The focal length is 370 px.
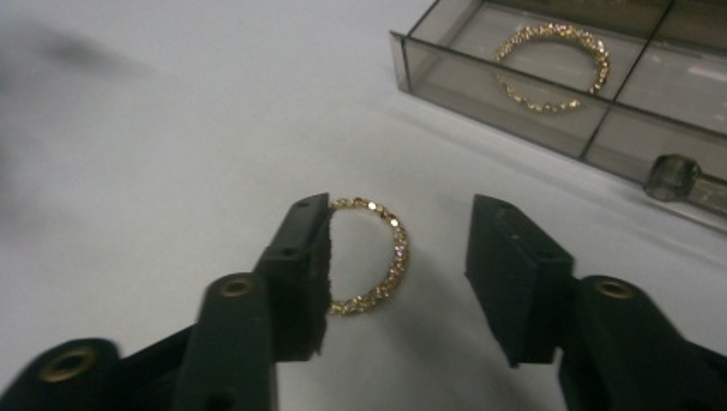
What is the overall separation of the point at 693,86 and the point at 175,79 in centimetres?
23.5

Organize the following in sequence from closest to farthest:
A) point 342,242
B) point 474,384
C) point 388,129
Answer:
1. point 474,384
2. point 342,242
3. point 388,129

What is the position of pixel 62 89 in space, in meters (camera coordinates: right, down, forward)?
(-0.176, -0.068, 0.217)

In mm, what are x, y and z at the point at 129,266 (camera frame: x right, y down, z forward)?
(-93, 24, 147)

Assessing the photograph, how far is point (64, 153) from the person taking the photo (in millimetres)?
188

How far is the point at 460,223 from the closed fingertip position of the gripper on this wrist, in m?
0.03

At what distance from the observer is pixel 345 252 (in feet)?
0.44

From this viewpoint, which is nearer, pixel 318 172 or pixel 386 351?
pixel 386 351

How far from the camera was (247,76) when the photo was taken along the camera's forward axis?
19.2 centimetres

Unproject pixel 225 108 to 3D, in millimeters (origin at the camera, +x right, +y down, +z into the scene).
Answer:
(-67, -47, 182)

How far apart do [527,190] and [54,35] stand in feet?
1.03

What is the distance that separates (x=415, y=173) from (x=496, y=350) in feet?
0.22

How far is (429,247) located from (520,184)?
0.134ft

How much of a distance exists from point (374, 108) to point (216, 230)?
0.275ft

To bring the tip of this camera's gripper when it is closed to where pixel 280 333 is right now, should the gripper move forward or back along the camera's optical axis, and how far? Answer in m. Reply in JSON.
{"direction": "back", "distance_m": 0.040}

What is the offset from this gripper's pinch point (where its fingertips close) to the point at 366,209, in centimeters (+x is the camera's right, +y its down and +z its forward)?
(-0.8, -0.5, 2.8)

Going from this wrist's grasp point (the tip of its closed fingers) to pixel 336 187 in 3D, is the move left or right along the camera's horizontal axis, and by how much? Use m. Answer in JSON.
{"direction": "left", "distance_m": 0.019}

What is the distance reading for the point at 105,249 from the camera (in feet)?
0.50

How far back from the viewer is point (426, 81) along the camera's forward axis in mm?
150

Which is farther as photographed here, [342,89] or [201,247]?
[342,89]

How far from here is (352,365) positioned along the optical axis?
0.375ft

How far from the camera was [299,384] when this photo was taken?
0.11m

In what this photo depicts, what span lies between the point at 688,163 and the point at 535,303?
0.254 feet

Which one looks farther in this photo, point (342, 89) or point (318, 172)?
point (342, 89)

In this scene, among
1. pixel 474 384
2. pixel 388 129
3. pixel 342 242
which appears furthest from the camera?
pixel 388 129

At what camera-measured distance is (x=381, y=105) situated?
164 millimetres

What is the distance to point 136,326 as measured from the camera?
0.13 m
